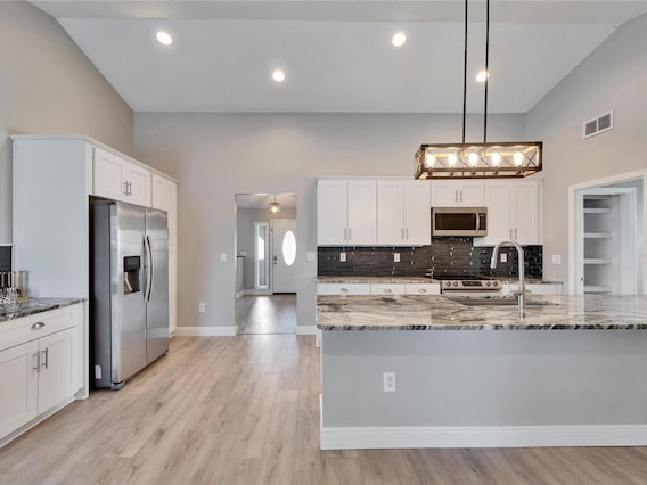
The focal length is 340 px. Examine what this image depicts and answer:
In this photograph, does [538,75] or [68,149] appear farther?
[538,75]

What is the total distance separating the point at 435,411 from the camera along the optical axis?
7.33 feet

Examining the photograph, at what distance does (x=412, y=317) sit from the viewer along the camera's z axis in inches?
83.5

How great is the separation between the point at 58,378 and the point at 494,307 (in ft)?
11.1

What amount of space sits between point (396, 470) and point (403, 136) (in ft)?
13.9

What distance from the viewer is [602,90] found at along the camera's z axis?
3659mm

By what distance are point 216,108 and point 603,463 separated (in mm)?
5349

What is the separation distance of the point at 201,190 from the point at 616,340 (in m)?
4.84

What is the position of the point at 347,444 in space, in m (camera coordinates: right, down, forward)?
(0.16, 1.31, 2.20)

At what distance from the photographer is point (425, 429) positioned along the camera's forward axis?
2.22m

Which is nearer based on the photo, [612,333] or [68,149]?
[612,333]

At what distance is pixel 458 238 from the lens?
499cm

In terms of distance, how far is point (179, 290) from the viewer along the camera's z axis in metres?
4.96

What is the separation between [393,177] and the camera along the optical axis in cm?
468

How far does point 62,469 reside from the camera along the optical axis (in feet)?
6.65

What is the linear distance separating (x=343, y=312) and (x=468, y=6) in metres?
2.98

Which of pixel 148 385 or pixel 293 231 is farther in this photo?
pixel 293 231

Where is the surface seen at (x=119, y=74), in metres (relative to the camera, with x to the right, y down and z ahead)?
(-2.54, -2.09, 4.22)

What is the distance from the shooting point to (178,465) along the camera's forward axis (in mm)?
2051

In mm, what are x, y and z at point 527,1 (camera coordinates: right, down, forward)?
(1829, -2154, 3046)

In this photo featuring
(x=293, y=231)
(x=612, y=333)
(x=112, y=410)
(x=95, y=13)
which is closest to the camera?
(x=612, y=333)

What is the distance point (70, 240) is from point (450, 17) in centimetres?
407

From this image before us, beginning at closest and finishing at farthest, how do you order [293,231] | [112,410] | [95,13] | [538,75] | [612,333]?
1. [612,333]
2. [112,410]
3. [95,13]
4. [538,75]
5. [293,231]
